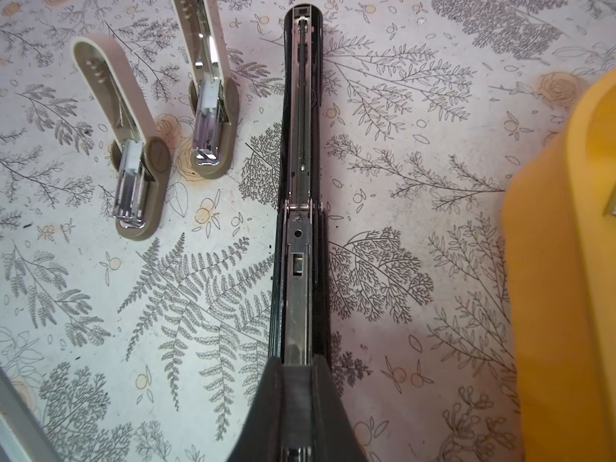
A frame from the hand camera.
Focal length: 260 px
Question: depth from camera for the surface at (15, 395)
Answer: 15.6 cm

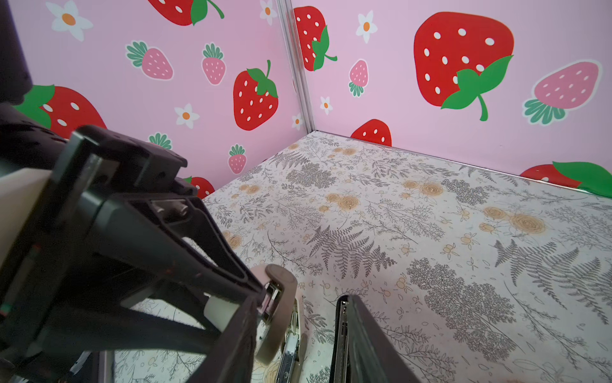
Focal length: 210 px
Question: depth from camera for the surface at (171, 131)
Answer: 59.8 cm

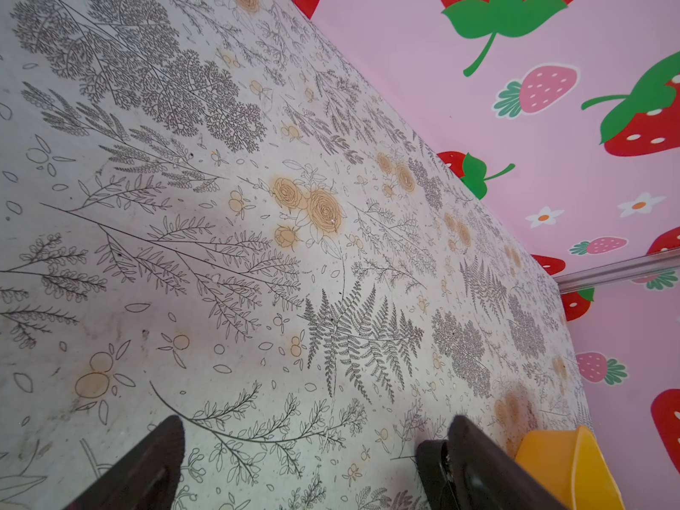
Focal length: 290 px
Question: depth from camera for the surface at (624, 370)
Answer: 67.0 cm

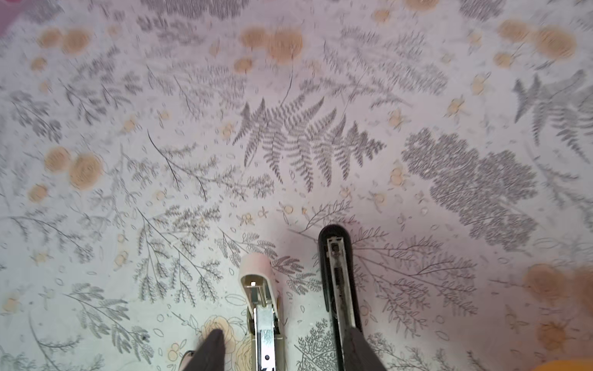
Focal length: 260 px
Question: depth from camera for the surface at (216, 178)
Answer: 26.6 cm

